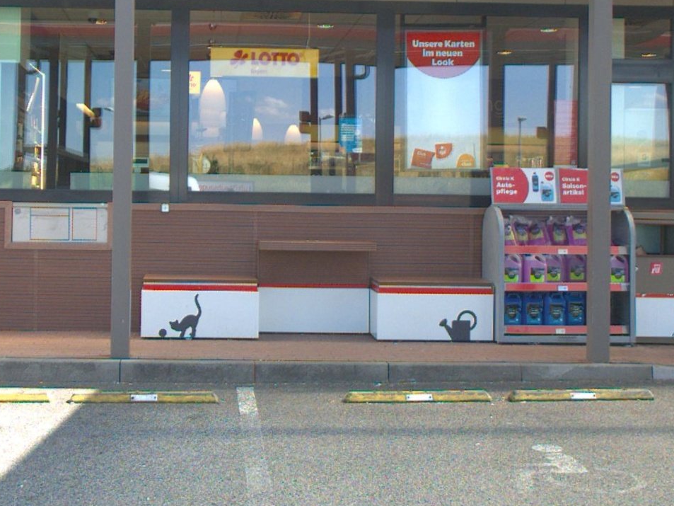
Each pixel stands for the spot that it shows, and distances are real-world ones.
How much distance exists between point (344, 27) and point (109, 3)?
3.53 meters

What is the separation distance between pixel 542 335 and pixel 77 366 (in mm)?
3935

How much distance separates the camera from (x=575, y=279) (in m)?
10.3

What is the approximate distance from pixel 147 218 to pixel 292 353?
2000 mm

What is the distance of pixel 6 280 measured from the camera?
996 centimetres

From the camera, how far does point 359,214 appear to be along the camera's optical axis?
10.3 metres

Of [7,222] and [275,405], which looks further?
[7,222]

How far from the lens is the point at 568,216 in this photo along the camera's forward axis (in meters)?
10.3

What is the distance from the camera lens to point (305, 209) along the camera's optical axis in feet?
33.6

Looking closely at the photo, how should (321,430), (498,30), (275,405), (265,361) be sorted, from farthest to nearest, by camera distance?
(498,30) → (265,361) → (275,405) → (321,430)

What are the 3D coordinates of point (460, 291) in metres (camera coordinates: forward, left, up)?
(9.94, -1.05, -0.31)

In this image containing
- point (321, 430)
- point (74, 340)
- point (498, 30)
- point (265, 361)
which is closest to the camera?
point (321, 430)

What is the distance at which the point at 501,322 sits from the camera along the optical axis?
990 centimetres

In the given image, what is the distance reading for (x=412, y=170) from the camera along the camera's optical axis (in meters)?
10.7

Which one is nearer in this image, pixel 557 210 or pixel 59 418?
pixel 59 418

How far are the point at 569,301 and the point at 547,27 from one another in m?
3.88

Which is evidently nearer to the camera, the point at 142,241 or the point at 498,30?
the point at 142,241

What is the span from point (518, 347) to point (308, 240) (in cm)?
194

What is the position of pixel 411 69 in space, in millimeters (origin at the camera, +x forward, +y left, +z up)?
(10673, -693, 1631)

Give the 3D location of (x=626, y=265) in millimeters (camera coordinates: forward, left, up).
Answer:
(10049, -2464, -88)

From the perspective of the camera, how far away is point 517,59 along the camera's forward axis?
51.1 feet

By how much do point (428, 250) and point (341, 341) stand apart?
49.5 inches

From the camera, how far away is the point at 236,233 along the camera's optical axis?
1020 centimetres
